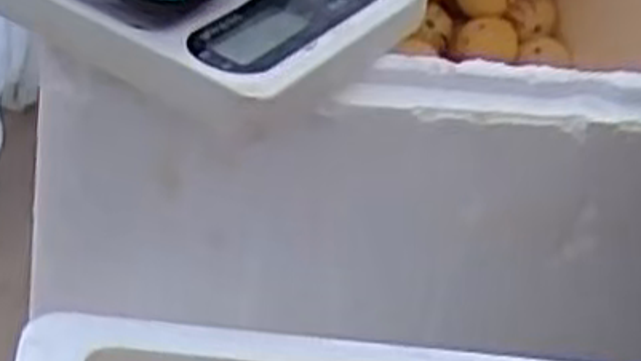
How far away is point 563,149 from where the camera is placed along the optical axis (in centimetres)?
49.8

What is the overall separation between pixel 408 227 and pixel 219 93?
0.129 meters

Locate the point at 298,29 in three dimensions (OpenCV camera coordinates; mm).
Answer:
(-9, -57, 453)

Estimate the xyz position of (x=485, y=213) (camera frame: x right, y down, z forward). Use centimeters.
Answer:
(6.9, 1.4, 50.9)

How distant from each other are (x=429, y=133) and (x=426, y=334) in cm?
11.1

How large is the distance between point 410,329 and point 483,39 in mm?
482

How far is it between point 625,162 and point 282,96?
17.0 cm

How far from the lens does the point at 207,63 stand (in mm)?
420

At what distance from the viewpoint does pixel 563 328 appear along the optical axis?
552 mm

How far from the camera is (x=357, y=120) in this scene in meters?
0.464

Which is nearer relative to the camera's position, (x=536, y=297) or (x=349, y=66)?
(x=349, y=66)

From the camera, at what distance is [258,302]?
525 mm

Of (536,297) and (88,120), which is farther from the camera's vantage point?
(536,297)

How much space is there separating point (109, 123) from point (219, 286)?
0.101 meters

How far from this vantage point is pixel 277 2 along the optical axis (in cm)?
46.6

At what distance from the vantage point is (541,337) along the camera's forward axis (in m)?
0.554

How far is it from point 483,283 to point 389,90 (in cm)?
10.7

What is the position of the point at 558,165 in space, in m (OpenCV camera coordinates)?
(0.098, -0.006, 0.504)

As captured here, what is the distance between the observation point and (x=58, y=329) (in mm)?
424

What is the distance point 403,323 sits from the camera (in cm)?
53.9
